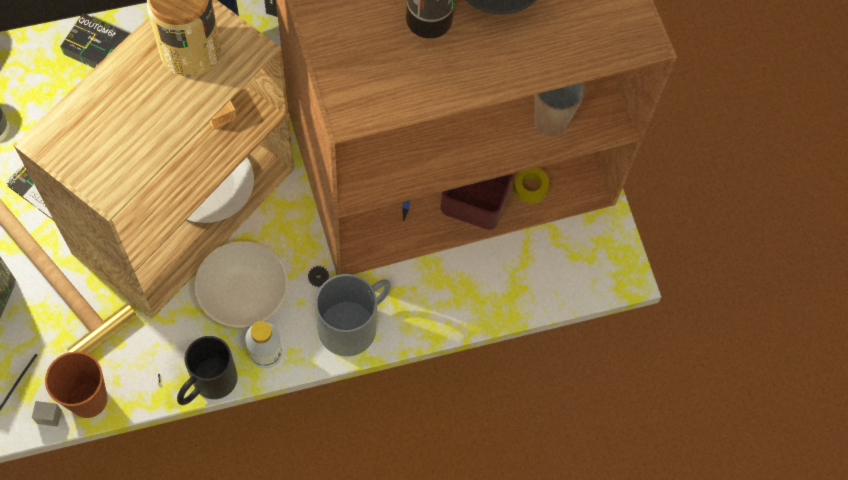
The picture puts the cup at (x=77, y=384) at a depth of 6.5 ft.
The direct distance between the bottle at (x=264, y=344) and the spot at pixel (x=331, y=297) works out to 0.4 ft.
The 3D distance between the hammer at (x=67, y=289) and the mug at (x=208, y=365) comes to 0.8 ft.
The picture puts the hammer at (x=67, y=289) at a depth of 6.6 ft.
